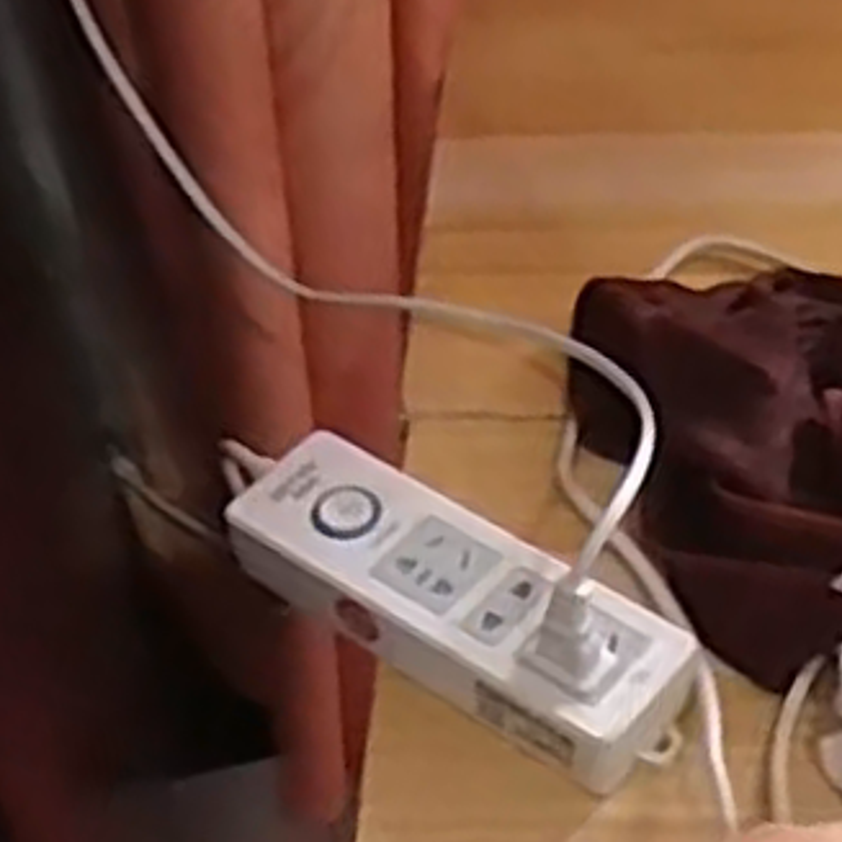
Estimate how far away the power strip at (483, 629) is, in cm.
54.8
